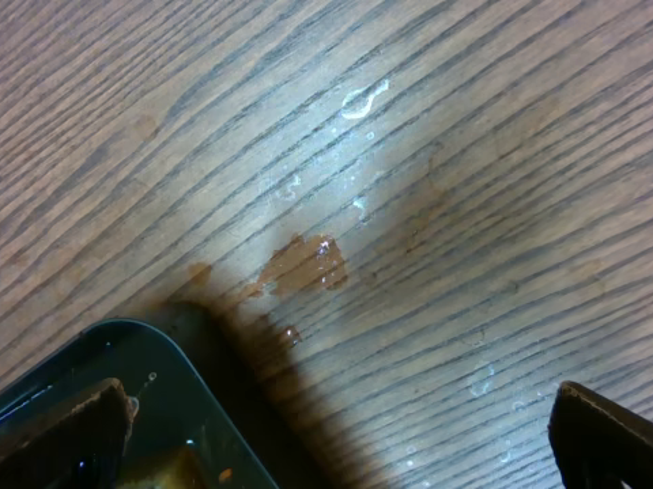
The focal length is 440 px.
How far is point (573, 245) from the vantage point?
0.548 feet

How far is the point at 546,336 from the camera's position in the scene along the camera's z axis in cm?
17.5

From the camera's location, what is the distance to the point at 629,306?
0.551 ft

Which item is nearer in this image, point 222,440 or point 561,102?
point 561,102

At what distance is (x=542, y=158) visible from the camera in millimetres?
164

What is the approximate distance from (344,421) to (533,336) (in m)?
0.09

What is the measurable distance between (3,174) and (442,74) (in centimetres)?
19.0

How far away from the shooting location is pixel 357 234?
0.18 meters

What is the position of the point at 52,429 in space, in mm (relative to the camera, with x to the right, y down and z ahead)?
(-44, 30, 72)

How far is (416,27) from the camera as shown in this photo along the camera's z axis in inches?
6.38

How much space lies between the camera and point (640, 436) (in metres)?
0.07

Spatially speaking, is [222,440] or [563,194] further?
[222,440]

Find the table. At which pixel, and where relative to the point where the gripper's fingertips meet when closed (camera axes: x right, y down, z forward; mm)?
(478, 163), offset (56, -65, 72)

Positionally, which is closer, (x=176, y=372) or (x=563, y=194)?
(x=563, y=194)

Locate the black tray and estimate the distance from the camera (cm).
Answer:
(180,409), 19.7 cm

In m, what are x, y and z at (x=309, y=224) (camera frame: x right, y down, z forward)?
(-0.007, -0.008, 0.180)

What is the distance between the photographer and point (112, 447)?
9.1 centimetres

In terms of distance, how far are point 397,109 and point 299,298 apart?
3.37 inches

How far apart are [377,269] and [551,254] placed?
0.223 feet
